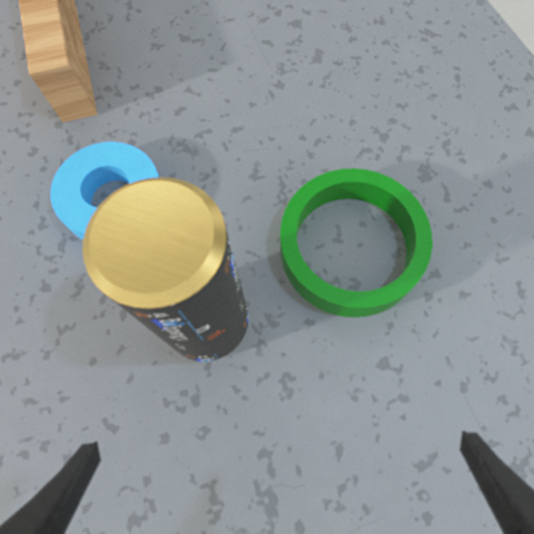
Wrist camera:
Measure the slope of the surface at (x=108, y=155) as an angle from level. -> 0°
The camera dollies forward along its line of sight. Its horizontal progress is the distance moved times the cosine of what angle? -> 70°
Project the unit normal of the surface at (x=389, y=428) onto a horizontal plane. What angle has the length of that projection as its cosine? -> 90°
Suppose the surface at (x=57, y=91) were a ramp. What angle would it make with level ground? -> 90°
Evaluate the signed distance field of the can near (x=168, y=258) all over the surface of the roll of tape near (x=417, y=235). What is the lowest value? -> 1.3 in
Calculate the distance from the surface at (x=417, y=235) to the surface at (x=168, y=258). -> 7.0 in
